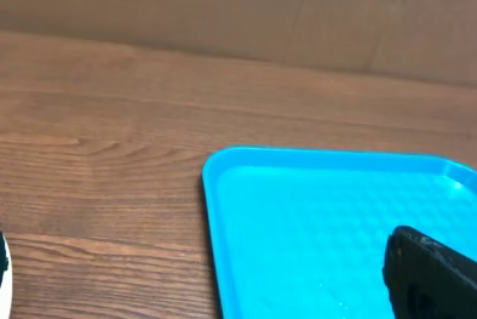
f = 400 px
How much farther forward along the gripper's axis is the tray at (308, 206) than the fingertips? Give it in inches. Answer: 8.1 in.
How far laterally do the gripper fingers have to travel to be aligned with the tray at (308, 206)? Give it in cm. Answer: Right 10.1 cm.
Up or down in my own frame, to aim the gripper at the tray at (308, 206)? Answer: Down.
